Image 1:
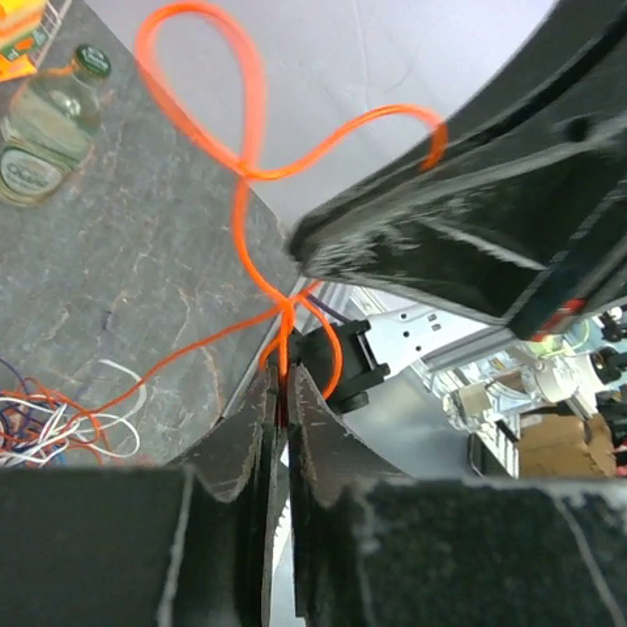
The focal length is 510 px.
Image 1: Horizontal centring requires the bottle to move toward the right.
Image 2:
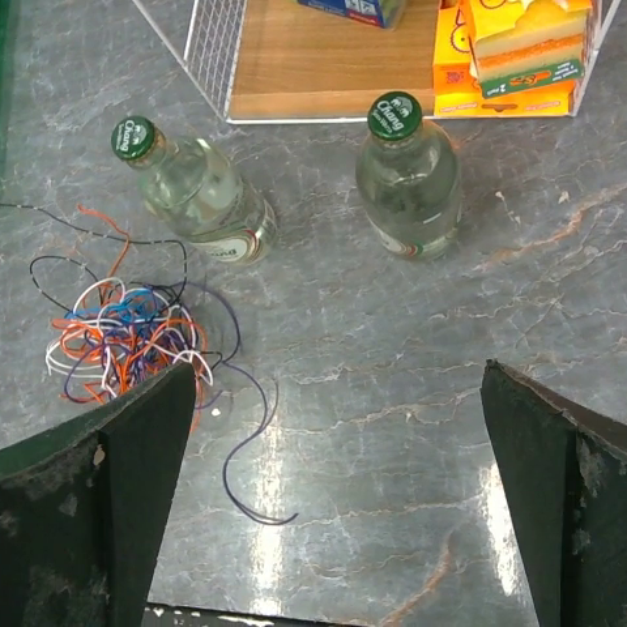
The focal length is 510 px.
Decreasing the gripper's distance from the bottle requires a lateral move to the left.
